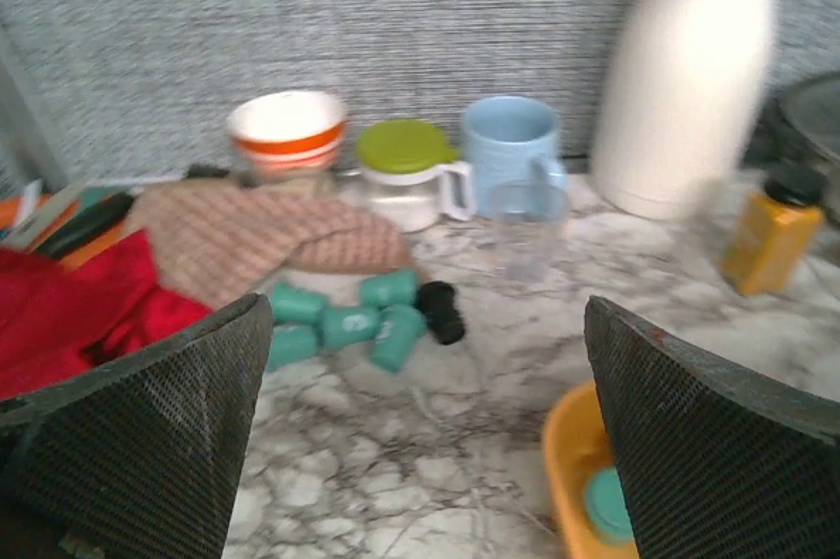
The red cloth seen at (53, 321), compared to the amber bottle, appears on the left side in the image.
direction to move the black cap seen at (795, 184) to reach the red cloth seen at (53, 321), left or right: left
Vertical direction of the black cap seen at (795, 184) from the red cloth seen at (53, 321) in the frame: up
Vertical direction of the amber bottle from the red cloth seen at (53, 321) in the frame: up
